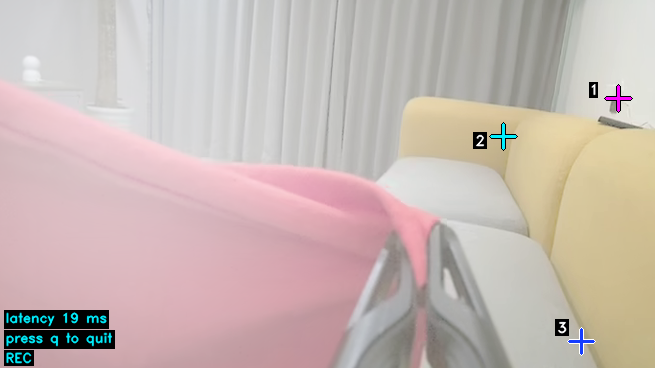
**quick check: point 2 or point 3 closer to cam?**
Point 3 is in front.

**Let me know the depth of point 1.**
1.71 m, roughly.

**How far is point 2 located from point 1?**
The distance is about 0.68 m.

